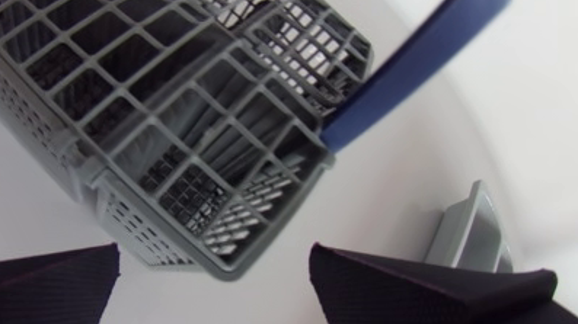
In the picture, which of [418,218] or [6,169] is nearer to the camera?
[6,169]

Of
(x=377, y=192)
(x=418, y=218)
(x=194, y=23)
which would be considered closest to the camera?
(x=194, y=23)

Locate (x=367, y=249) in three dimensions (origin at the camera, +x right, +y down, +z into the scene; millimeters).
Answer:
(74, 78, 289)

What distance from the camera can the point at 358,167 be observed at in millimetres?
315

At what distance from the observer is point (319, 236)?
0.26 meters

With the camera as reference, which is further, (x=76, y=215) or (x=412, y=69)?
(x=76, y=215)

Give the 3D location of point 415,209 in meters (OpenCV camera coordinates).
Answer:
(0.143, 0.052, 0.350)

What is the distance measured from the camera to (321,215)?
27.0 centimetres

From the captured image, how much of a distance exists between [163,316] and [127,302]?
0.080ft

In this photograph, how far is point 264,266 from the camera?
227 mm

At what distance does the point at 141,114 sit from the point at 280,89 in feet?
0.17

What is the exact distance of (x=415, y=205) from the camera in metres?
0.35

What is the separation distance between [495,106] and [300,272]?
0.50 meters

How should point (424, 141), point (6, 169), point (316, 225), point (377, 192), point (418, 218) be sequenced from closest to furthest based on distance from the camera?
point (6, 169) → point (316, 225) → point (377, 192) → point (418, 218) → point (424, 141)

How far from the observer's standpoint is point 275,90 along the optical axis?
12.0cm

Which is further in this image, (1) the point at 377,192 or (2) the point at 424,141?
(2) the point at 424,141

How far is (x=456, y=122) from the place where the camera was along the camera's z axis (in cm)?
49.3

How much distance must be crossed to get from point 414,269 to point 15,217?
201mm

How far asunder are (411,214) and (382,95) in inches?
10.73

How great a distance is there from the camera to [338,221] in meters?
0.28

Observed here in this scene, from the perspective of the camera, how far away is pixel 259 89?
0.11 meters

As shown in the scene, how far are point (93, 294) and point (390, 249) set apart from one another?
28.3cm

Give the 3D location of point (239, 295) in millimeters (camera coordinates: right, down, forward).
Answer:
(-31, 91, 210)
